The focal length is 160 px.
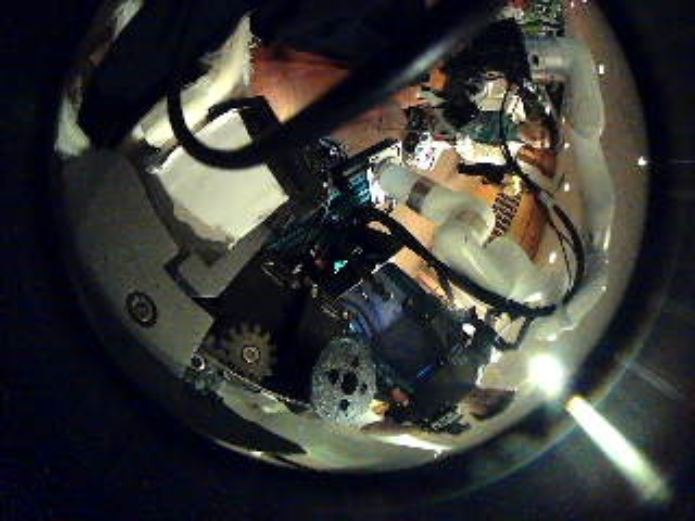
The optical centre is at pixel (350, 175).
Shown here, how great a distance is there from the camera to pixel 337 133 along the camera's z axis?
116.8cm

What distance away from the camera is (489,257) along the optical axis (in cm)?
19.8

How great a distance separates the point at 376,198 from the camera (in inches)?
20.06

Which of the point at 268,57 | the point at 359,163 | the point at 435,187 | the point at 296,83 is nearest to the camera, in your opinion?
the point at 268,57

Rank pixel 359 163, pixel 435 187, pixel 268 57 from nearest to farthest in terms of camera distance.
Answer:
pixel 268 57
pixel 435 187
pixel 359 163

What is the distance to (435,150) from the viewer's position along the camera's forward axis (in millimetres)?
1599

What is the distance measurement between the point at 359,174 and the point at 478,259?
33.2cm

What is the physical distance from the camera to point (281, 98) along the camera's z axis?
21.4cm

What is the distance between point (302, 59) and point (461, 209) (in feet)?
1.278

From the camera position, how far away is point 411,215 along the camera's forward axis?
8.102 feet

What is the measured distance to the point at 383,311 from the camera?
0.606 metres

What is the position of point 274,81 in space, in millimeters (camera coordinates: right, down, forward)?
(-105, -133, 198)

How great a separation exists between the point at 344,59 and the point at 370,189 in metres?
0.344

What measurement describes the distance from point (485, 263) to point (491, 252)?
0.024 metres

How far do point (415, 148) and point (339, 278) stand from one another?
1372 millimetres

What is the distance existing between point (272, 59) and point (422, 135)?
1.499 meters

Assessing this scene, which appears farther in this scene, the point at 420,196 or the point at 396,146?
the point at 396,146

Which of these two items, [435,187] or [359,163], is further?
[359,163]

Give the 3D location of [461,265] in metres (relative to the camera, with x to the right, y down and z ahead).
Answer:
(0.195, 0.158, 0.228)

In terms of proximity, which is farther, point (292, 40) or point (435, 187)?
point (435, 187)

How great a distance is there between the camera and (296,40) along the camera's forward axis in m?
0.179

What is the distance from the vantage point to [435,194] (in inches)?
13.52

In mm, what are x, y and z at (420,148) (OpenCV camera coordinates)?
(669, -258, 1480)
